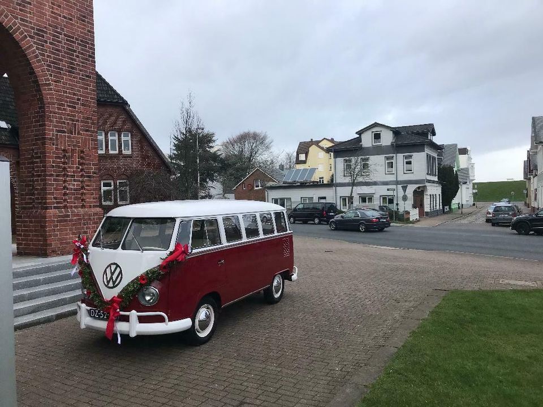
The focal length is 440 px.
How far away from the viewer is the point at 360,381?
16.5 feet

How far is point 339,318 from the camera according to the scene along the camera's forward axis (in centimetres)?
775

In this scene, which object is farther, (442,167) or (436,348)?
(442,167)

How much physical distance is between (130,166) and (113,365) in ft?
71.2

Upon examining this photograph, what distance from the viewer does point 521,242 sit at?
20.9 m

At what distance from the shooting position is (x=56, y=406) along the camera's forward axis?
15.0 ft

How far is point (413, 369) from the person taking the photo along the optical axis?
5.21 metres

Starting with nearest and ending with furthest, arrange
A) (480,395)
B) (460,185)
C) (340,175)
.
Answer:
(480,395) → (340,175) → (460,185)

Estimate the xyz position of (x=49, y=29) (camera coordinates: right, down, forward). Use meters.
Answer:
(-4.89, -3.83, 9.58)

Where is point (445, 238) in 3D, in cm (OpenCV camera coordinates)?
(936, 190, 2341)

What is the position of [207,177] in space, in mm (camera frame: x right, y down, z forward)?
(-5840, -2414, 39938)

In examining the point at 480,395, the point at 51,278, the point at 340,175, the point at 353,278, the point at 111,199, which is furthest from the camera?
the point at 340,175

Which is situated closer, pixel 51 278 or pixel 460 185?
pixel 51 278

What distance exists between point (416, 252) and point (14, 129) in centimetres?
1653

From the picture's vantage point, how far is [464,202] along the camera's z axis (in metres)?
69.4

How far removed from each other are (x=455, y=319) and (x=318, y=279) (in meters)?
4.77

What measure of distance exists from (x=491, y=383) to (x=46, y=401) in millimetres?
4826

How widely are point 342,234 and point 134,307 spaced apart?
73.0 feet

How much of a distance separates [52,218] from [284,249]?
5.07m

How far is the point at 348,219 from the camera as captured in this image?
94.7ft

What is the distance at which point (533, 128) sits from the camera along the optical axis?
41188 mm

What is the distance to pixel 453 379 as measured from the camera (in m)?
4.88

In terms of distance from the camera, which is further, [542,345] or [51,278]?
[51,278]
